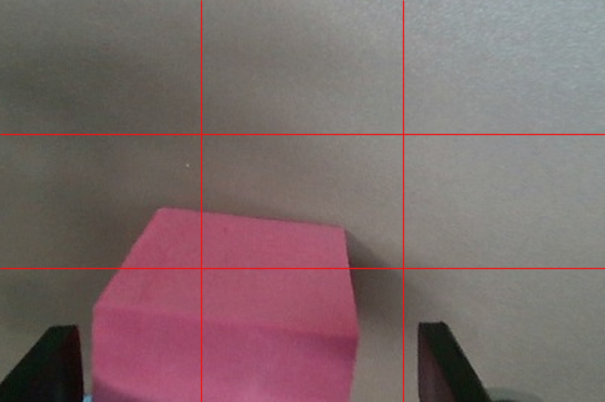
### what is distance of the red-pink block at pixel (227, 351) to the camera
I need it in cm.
12.1 cm

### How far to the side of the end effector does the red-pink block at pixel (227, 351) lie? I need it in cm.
0.3 cm left

